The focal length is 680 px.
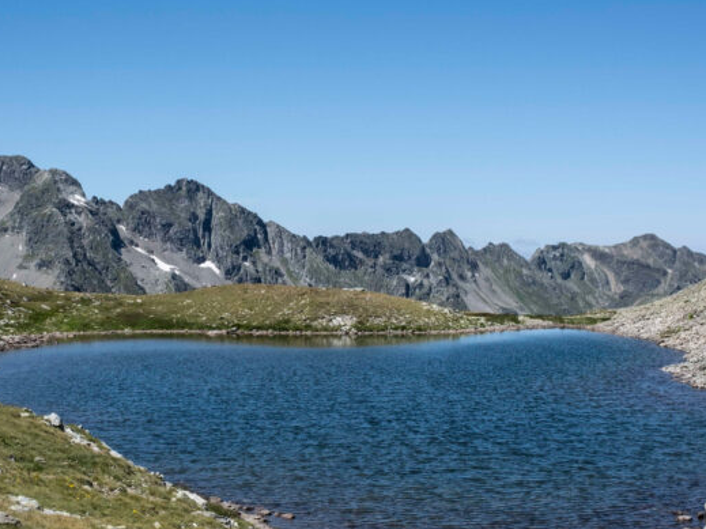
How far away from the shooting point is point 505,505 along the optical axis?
43617 millimetres

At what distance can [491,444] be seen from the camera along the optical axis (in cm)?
5985

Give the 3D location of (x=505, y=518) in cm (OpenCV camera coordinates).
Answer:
(927, 1567, 4150)

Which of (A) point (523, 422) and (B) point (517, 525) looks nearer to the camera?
(B) point (517, 525)

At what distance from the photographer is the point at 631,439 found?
61.9m

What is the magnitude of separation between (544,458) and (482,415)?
1858cm

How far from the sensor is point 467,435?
63049 millimetres

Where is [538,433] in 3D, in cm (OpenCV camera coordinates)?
(1730, 1605, 6470)

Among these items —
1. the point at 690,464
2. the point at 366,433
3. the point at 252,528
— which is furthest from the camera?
the point at 366,433

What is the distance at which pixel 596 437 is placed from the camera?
63.1m

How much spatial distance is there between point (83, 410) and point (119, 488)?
40.1 meters

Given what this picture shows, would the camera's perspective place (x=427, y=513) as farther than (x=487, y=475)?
No

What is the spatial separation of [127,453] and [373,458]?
20.3 m

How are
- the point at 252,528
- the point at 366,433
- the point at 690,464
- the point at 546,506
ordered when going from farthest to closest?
the point at 366,433
the point at 690,464
the point at 546,506
the point at 252,528

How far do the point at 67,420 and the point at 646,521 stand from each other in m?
51.2

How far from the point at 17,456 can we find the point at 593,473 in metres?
39.6

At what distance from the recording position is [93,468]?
36.9 meters

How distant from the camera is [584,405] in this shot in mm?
79548

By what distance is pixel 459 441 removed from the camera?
60671 millimetres

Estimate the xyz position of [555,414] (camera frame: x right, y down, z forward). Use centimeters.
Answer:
(2174, 1637, 7453)

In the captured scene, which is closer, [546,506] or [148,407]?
[546,506]

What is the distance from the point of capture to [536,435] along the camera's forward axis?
2500 inches

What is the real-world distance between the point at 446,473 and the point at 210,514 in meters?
20.7
